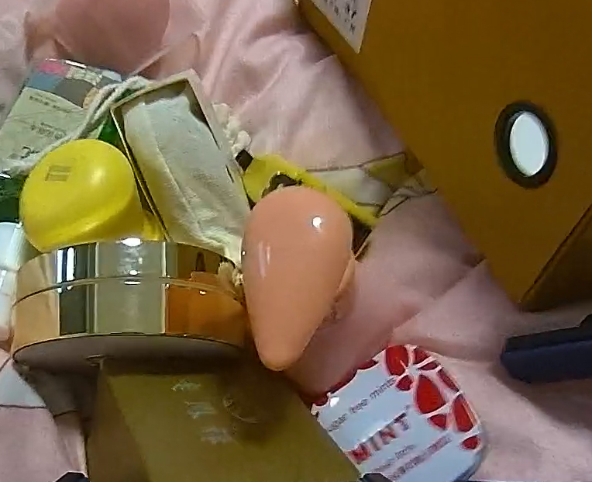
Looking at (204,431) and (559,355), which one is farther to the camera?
(559,355)

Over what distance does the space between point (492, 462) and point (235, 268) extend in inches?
3.76

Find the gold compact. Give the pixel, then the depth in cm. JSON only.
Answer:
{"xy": [129, 303], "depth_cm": 14.9}

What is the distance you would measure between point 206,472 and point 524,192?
0.128m

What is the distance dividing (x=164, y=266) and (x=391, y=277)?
0.297 ft

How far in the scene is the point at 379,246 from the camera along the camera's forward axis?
22.9 cm

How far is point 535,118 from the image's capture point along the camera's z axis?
165mm

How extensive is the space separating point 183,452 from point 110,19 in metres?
0.183

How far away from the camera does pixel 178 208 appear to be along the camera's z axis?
179 mm

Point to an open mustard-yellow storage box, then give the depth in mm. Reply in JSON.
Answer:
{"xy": [516, 85], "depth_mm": 170}

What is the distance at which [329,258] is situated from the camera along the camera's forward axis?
129 millimetres

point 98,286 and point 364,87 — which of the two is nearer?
point 98,286

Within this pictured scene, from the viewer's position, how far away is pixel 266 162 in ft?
0.739

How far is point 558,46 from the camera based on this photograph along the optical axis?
0.150m

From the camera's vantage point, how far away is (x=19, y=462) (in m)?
0.130

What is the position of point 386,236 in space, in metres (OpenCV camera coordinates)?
(0.036, -0.002, 0.231)

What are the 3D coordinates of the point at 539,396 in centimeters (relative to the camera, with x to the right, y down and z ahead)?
(7.8, 4.5, 16.6)

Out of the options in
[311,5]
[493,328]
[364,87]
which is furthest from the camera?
[311,5]

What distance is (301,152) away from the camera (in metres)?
0.254
